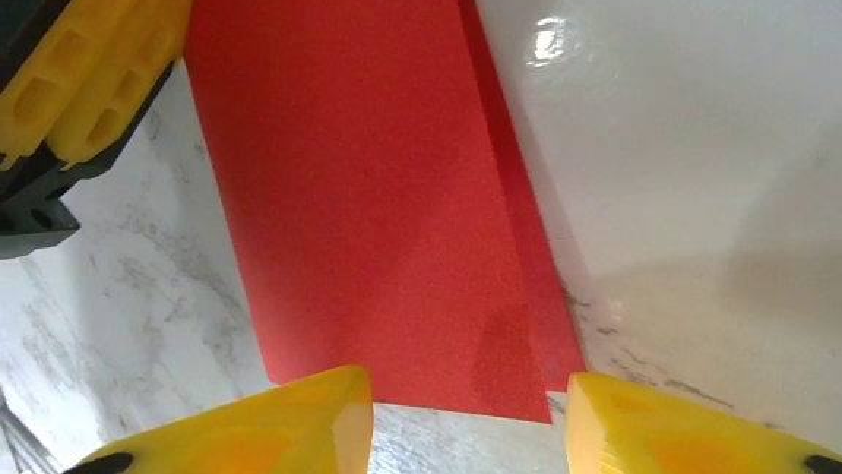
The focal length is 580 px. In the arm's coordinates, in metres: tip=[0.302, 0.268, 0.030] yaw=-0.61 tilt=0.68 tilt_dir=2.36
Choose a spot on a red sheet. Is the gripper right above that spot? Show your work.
Red sheet: pixel (385, 221)
Spot straight below the gripper: (529, 348)
Offset right in the image ≈ -0.036 m
Offset up in the image ≈ 0.016 m
Image right, in the arm's axes = (cos(yaw), sin(yaw)) = (cos(-0.61), sin(-0.61)) = (0.820, -0.573)
Image up, in the arm's axes = (-sin(yaw), cos(yaw)) = (0.573, 0.820)
Move = offset right * image right + offset up * image up = -0.036 * (0.820, -0.573) + 0.016 * (0.573, 0.820) = (-0.020, 0.034) m
New position = tip + move = (0.302, 0.268) + (-0.020, 0.034) = (0.282, 0.302) m
Length of the move = sqrt((-0.020)^2 + 0.034^2) = 0.039 m
Lined up (within 0.02 m)? 0.039 >= 0.02, so no
